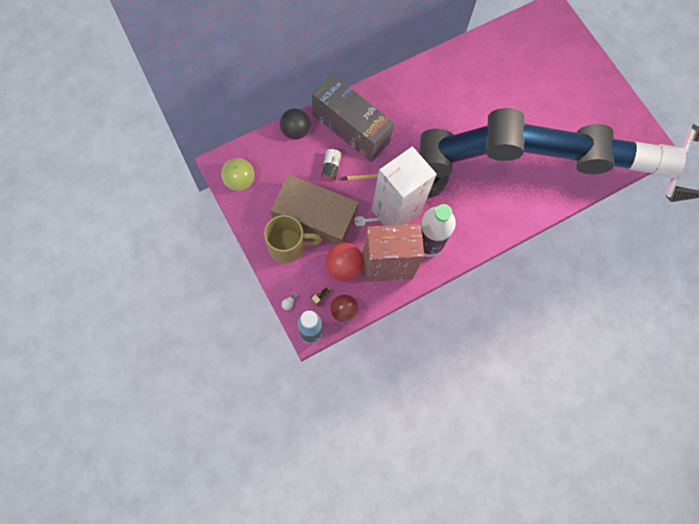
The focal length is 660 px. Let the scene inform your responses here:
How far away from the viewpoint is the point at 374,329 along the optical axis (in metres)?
2.05

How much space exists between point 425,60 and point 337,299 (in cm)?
61.5

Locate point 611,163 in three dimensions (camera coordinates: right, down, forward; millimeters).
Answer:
(493, -185, 1234)

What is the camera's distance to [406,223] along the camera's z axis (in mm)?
1387

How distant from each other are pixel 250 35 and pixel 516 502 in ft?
4.87

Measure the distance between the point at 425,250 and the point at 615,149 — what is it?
16.03 inches

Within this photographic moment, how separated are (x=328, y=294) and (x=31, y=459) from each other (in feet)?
3.80

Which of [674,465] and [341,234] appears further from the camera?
[674,465]

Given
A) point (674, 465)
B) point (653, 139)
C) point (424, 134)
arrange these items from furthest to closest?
point (674, 465) → point (653, 139) → point (424, 134)

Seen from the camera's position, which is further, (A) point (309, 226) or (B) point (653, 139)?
(B) point (653, 139)

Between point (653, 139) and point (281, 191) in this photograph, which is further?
point (653, 139)

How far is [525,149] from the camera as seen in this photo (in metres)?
1.21

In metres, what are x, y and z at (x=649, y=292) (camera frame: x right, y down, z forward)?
(0.970, 0.097, 2.118)

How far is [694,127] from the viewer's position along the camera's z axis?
4.032ft

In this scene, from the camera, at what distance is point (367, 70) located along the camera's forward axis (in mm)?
2007

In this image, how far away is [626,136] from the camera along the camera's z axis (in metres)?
1.48

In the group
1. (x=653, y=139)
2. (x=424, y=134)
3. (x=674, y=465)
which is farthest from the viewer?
(x=674, y=465)

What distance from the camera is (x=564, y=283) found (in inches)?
83.30

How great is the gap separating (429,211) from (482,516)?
1077 millimetres

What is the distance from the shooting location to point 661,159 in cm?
123.3

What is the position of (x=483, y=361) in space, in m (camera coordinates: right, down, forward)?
(0.416, 0.308, 2.033)

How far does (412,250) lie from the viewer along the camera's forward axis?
1211 millimetres

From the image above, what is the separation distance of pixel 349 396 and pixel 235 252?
0.58 m
